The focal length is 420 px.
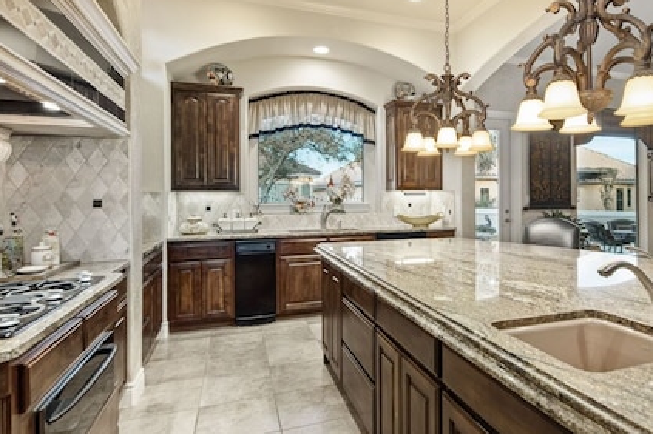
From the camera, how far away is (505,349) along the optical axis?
1036mm

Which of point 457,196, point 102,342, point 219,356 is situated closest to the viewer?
point 102,342

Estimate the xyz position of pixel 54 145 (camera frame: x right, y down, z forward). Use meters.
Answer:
(-1.65, -0.46, 2.86)

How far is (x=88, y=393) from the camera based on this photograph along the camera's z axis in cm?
199

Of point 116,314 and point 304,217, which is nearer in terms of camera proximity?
point 116,314

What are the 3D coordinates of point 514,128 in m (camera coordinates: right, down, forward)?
(1.09, -0.51, 2.26)

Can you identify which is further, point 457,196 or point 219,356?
point 457,196

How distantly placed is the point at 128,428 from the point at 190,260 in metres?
1.85

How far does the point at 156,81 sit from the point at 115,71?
1.66 m

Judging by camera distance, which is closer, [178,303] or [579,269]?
[579,269]

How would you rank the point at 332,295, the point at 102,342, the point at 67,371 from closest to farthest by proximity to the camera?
the point at 67,371 → the point at 102,342 → the point at 332,295

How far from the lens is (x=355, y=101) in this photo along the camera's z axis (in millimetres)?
5431

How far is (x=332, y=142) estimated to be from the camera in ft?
18.0

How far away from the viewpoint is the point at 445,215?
5.36 meters

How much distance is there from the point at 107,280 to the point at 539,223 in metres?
3.11

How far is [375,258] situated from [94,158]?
190 cm

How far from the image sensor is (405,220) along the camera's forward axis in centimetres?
500

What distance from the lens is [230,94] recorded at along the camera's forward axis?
4.63 m

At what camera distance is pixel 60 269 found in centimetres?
268

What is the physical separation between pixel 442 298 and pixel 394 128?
12.5 ft

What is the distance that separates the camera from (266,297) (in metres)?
4.61

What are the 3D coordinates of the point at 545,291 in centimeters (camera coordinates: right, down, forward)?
(90, 30, 163)

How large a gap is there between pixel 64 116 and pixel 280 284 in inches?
110
